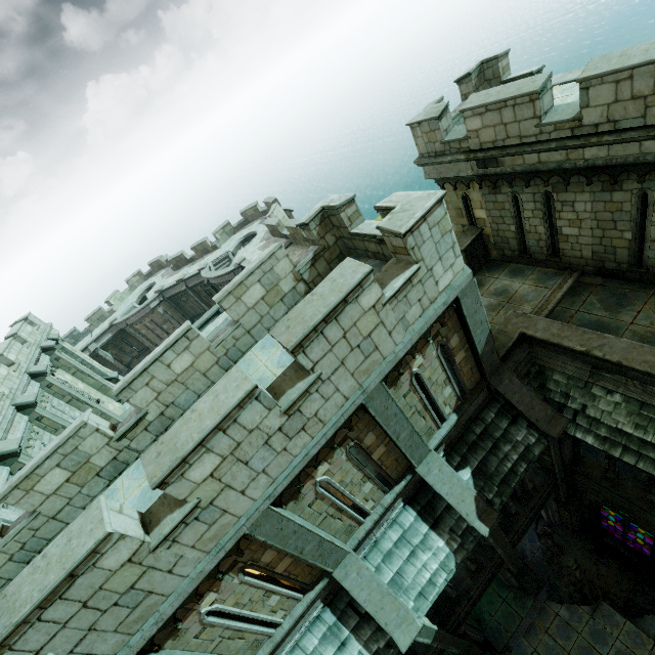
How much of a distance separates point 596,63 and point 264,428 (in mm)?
10126

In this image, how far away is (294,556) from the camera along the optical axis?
7328 millimetres

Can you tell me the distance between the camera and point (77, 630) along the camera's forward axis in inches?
190

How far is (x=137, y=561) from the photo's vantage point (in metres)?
5.00

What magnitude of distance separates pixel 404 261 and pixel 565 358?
627cm

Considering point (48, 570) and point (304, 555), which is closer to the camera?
point (48, 570)

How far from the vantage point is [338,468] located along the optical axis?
7.23 metres

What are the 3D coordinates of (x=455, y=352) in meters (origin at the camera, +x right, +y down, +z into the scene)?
(3.28, 0.64, 8.35)

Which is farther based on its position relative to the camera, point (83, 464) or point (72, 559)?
point (83, 464)

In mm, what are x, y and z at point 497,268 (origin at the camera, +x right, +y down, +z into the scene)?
(6667, -2302, 12812)

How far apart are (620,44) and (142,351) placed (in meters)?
113

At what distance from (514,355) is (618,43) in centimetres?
10677

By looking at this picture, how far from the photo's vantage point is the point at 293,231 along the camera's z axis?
79.2ft

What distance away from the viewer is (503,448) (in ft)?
31.0

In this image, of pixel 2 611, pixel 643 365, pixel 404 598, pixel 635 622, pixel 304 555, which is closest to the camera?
pixel 2 611

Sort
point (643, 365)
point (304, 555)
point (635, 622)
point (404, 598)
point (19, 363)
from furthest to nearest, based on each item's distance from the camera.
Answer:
1. point (19, 363)
2. point (635, 622)
3. point (404, 598)
4. point (643, 365)
5. point (304, 555)

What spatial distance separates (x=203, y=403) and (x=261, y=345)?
11.3ft

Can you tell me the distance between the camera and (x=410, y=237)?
19.9 feet

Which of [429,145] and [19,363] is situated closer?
[429,145]

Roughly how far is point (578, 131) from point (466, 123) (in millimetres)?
2993

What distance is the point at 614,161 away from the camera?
773cm

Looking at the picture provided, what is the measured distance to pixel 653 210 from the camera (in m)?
8.12

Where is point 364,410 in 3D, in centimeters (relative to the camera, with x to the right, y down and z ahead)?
(80, 180, 705)
